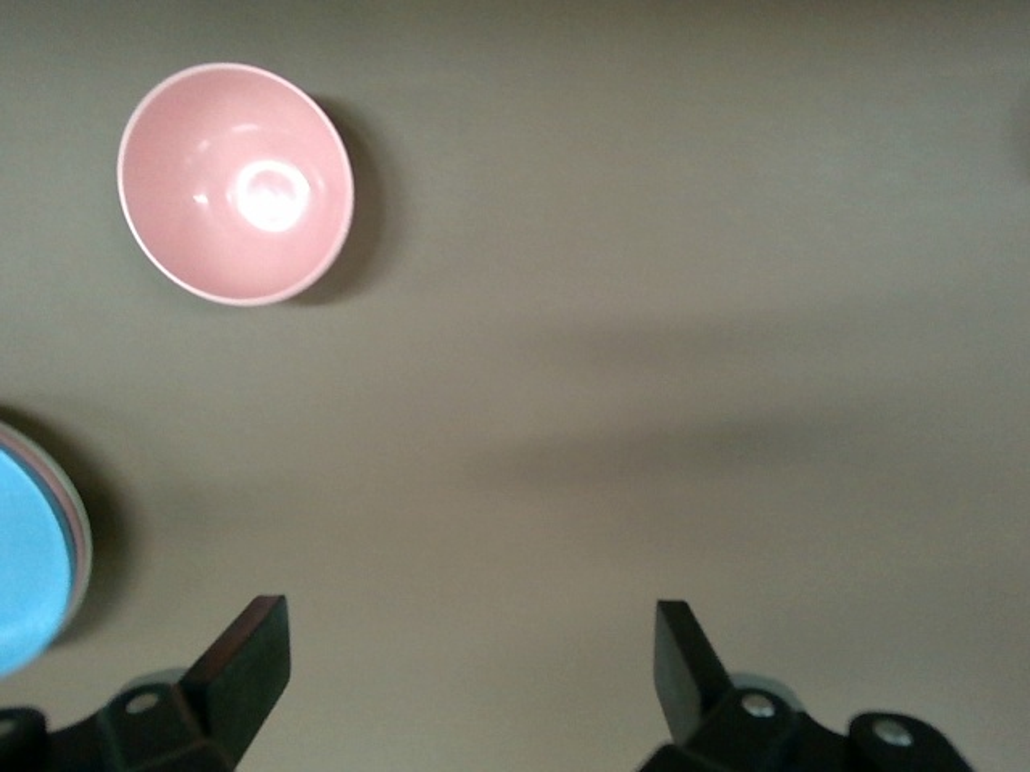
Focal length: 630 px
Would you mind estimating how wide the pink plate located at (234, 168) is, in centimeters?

13.9 cm

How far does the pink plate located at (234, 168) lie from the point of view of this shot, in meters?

0.398 m

